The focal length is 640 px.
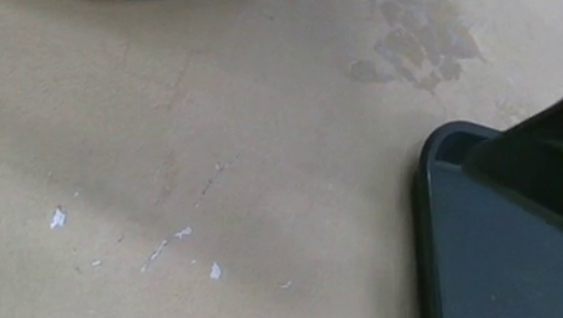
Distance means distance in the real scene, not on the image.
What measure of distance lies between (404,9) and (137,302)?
9.67 inches

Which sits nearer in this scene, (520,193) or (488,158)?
(520,193)

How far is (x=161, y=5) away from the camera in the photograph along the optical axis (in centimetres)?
29.8

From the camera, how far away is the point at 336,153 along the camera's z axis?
33.2 centimetres

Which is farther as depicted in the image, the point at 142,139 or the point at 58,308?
the point at 142,139

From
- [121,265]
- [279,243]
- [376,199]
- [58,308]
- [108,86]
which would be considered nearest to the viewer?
[58,308]

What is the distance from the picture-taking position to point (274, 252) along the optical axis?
290 mm

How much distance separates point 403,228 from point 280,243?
8.1 centimetres

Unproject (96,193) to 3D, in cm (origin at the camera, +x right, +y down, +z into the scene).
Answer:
(-7.5, 1.4, 25.0)

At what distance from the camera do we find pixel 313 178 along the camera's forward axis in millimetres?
317

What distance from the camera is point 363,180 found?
336 mm

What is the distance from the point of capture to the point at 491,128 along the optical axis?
1.236 ft

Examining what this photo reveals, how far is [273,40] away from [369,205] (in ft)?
0.318

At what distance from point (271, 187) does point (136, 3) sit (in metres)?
0.104

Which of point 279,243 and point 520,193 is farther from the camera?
point 279,243

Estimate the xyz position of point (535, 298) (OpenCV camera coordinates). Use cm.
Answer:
(15.1, 8.4, 38.8)

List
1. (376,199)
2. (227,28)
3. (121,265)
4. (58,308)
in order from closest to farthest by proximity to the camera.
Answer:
(58,308), (121,265), (227,28), (376,199)

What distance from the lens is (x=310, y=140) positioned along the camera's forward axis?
324 millimetres

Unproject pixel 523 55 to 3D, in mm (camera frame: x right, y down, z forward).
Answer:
(160, -68, 456)

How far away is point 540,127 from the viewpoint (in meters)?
0.240

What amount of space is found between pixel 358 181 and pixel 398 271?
0.051 metres

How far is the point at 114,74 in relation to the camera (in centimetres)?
27.2

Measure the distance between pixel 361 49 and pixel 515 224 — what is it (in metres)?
0.142
